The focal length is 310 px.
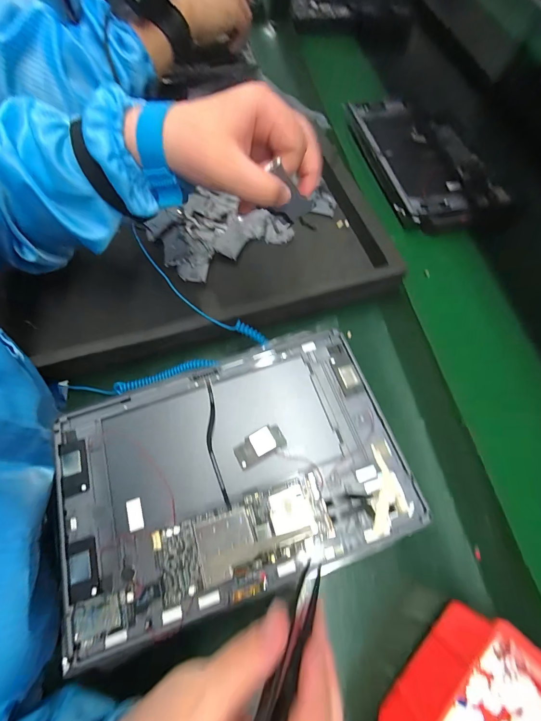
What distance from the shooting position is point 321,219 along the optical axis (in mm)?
399

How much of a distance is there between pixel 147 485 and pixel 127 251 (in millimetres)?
281

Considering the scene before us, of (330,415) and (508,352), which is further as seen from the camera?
(508,352)

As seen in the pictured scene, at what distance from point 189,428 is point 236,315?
0.120m

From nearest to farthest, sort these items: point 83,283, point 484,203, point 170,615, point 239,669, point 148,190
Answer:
point 239,669 < point 170,615 < point 148,190 < point 83,283 < point 484,203

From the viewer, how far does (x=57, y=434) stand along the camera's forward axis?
252 mm

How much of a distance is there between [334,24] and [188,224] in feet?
2.001

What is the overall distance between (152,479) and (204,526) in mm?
54

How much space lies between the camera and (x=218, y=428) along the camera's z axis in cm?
25.6

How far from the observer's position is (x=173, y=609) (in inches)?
8.32

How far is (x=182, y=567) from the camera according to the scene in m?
0.218

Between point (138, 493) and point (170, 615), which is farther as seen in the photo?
point (138, 493)

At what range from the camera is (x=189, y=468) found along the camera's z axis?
0.804ft

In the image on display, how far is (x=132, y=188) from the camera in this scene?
0.748ft

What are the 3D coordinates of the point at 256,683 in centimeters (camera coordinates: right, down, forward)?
(-0.6, 13.5, 13.1)

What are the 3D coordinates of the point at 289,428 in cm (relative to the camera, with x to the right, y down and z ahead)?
(1.6, 5.5, 25.5)

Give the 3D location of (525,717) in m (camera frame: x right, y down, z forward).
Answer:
(0.179, 0.250, 0.220)

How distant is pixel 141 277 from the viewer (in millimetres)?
385

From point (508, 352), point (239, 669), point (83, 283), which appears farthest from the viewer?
point (508, 352)

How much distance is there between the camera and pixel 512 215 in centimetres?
41.4

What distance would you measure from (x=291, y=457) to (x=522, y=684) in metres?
0.229

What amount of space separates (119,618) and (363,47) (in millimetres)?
1018

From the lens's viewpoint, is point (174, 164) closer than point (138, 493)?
Yes
